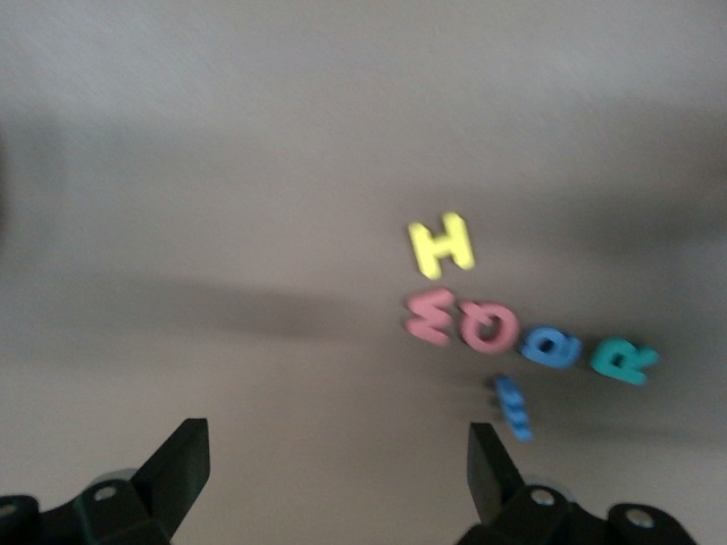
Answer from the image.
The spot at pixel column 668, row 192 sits 255 millimetres from the camera.
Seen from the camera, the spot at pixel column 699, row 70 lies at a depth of 236 millimetres.
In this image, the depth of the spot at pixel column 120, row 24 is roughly 221 millimetres.
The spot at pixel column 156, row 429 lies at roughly 293 millimetres from the camera.
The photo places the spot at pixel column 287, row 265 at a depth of 261 millimetres.
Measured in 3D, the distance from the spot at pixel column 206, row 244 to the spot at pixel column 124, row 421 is 138 millimetres.
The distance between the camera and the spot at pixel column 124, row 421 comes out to 291 millimetres.
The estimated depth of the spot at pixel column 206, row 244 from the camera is 256 millimetres.
